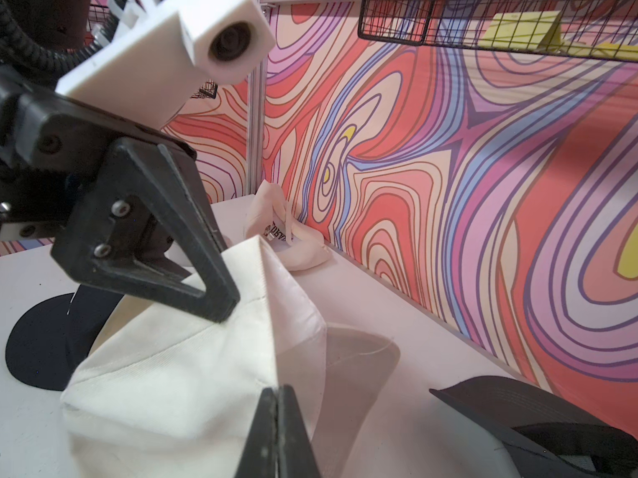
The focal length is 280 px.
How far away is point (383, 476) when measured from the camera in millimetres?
319

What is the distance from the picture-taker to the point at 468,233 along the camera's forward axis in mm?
506

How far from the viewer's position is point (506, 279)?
48.5cm

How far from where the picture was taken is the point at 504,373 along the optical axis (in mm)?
473

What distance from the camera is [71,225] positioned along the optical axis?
0.11 metres

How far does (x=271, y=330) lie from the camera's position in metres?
0.12

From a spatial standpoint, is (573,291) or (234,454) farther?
(573,291)

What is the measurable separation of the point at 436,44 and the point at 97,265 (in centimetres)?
46.1

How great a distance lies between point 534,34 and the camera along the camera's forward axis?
25.1cm

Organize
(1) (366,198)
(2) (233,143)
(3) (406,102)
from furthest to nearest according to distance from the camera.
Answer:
(2) (233,143)
(1) (366,198)
(3) (406,102)

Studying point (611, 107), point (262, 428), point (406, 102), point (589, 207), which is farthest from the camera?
point (406, 102)

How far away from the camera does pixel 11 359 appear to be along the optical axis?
310mm

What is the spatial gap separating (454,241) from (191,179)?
48.9 cm

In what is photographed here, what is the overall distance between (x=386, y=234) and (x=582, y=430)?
36.5cm

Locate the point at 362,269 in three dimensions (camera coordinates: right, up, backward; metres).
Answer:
(0.091, -0.065, -0.650)

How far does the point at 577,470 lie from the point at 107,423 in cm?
34.1

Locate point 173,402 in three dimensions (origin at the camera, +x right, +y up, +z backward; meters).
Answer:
(-0.069, -0.072, -0.124)

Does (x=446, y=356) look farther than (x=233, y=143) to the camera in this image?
No

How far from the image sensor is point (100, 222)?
0.364ft

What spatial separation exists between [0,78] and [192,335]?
116 millimetres

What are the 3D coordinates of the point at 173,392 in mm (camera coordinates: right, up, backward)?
(-70, -68, -125)

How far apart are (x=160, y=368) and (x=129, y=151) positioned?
0.10 m

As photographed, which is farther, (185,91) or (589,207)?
(589,207)
